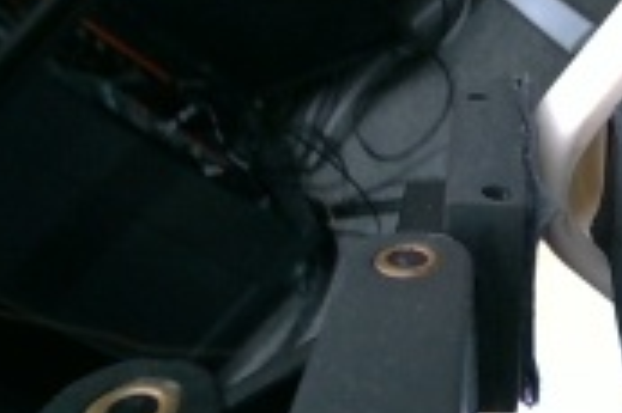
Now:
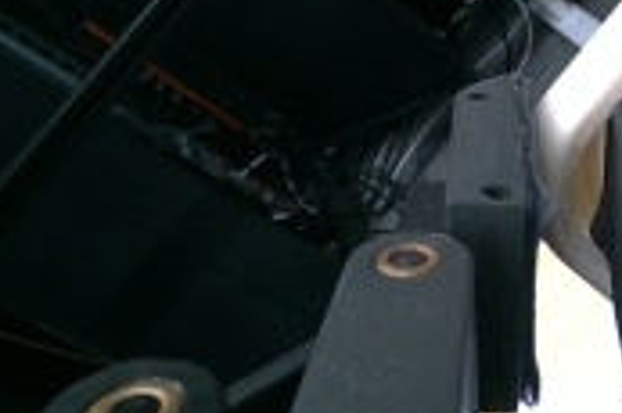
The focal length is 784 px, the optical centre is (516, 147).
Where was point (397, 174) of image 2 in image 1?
[330, 129]
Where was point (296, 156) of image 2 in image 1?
[225, 108]
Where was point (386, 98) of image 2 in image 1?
[320, 53]
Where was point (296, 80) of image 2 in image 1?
[227, 32]
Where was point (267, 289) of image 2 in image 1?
[200, 244]
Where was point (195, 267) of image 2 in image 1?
[126, 222]
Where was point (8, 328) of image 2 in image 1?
out of view
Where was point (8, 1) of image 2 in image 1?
out of view
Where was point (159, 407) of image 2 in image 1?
on the gripper
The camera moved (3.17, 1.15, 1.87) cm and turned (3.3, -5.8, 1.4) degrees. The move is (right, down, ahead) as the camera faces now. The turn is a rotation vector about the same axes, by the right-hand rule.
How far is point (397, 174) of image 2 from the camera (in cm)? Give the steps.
Match in image 1: (330, 129)
Lens distortion: small
With the camera's turn undone = (330, 129) rotated by (-3.3, 5.8, -1.4) degrees = (412, 178)
Disparity in x = 412 - 397 = 15 px
Pixels from centre = 412 - 516 = -104 px
Depth = (focal length × move right - pixels from centre × move ahead) / disparity = (784 × 3.17 - (-104) × 1.87) / 15 = (2485.28 - (-194.48)) / 15 = 2679.76 / 15 = 178.7 cm
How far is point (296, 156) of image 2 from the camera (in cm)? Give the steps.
Match in image 1: (225, 108)
Lens distortion: small
With the camera's turn undone = (225, 108) rotated by (-3.3, 5.8, -1.4) degrees = (312, 160)
Disparity in x = 312 - 296 = 16 px
Pixels from centre = 312 - 516 = -204 px
Depth = (focal length × move right - pixels from centre × move ahead) / disparity = (784 × 3.17 - (-204) × 1.87) / 16 = (2485.28 - (-381.48)) / 16 = 2866.76 / 16 = 179.2 cm
